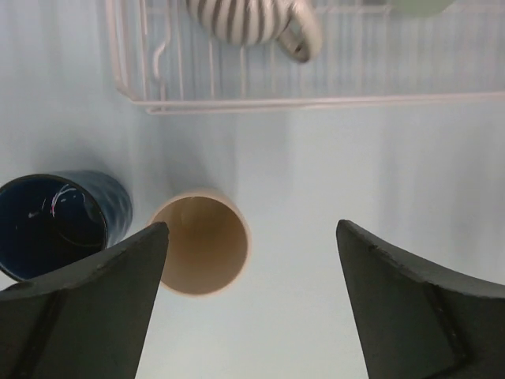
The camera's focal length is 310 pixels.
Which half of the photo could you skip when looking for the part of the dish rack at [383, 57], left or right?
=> Left
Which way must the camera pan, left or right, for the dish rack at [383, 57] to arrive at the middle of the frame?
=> Right
